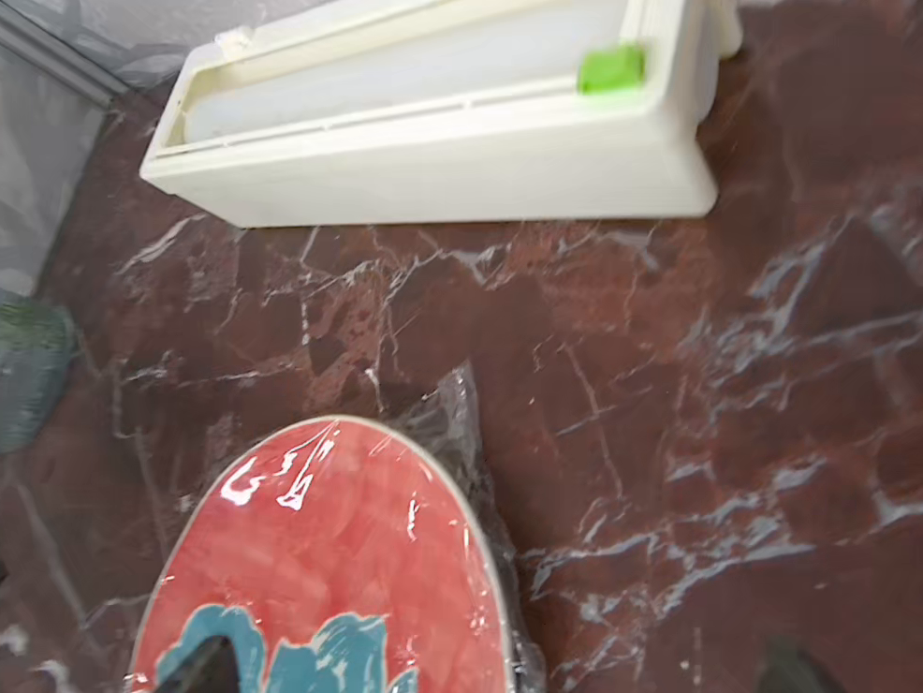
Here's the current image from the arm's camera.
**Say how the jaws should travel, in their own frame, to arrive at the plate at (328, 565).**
left 0.077 m, down 0.143 m, forward 0.146 m

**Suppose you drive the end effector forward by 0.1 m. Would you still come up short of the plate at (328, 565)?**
yes

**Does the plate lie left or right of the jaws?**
left

